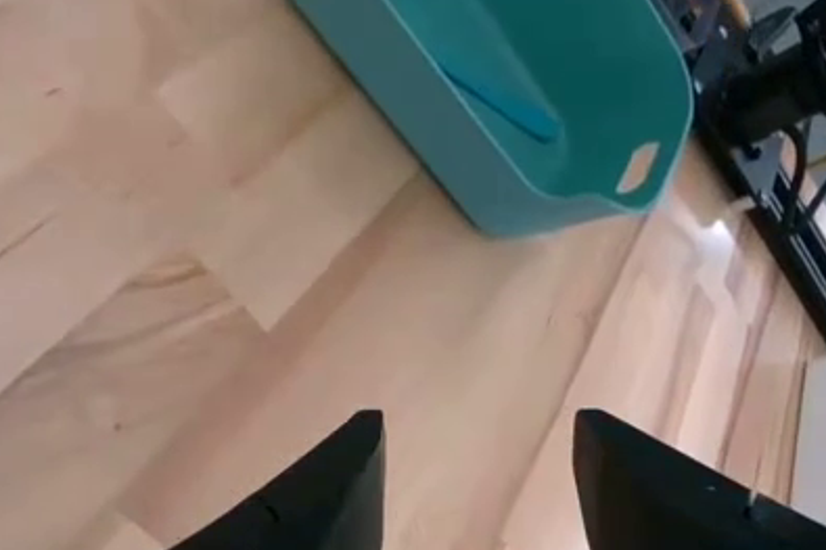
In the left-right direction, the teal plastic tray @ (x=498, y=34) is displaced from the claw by 0.03 meters to the right.
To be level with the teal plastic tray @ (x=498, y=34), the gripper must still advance 0.33 meters.
